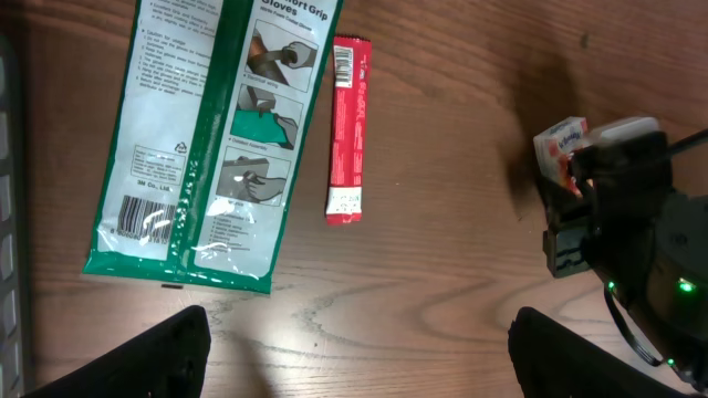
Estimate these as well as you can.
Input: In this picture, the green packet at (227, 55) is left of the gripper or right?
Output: Left.
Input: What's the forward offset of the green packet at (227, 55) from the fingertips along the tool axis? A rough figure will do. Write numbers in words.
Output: Twenty-one centimetres.
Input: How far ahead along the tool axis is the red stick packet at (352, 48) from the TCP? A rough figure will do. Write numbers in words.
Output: Twenty-five centimetres.
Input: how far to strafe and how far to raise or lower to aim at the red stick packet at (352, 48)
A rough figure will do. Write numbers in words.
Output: Zero centimetres to the left, then five centimetres up.
